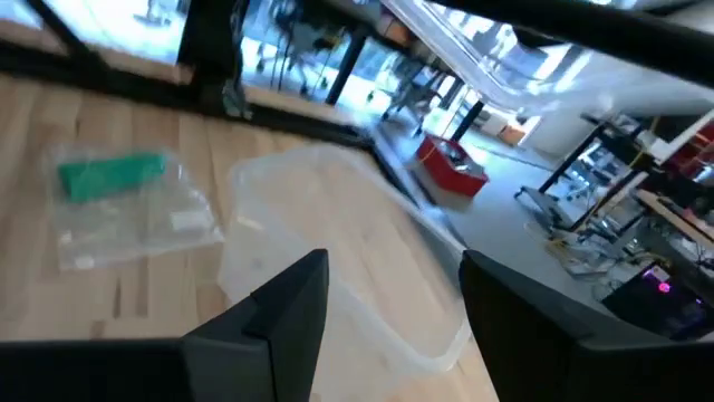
Q: lateral offset of the bagged green bandage at x=93, y=179 from the end effector's fingertips. Give it in centimeters. Reply in plain English.
Around 31.7cm to the left.
Teleop check — nudging the hand 13cm forward, would it still be short of the bagged green bandage at x=93, y=179? Yes or no?
yes
